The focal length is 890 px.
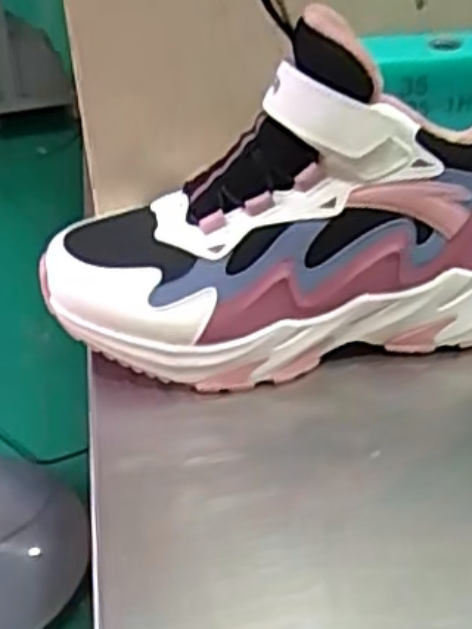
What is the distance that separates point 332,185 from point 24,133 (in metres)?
2.225

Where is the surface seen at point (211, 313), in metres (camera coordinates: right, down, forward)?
(-0.011, 0.000, 0.418)

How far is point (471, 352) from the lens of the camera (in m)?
0.456

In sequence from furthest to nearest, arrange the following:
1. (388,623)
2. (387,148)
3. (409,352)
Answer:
1. (409,352)
2. (387,148)
3. (388,623)

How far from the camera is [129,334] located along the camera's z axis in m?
0.422

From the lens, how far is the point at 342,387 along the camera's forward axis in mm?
451

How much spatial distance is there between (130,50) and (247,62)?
0.061 meters

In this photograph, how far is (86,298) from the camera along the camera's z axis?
423 mm

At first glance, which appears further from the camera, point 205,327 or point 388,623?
point 205,327

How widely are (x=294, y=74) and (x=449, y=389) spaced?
175 mm

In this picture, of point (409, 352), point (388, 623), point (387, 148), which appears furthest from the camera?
point (409, 352)

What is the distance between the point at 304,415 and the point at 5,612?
90.2 centimetres

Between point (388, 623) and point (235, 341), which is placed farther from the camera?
point (235, 341)

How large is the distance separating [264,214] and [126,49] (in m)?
0.115

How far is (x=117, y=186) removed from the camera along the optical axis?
1.614 feet

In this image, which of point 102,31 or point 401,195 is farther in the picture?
point 102,31

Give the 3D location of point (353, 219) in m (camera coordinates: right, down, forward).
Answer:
(0.054, -0.043, 0.415)

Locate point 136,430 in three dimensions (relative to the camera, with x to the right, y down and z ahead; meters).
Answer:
(-0.050, 0.059, 0.447)

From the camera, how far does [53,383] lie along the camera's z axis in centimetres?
216.1

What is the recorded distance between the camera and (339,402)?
1.490 feet

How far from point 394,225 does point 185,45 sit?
13.7cm

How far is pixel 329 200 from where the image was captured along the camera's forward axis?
41.2 cm

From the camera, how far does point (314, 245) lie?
0.417m
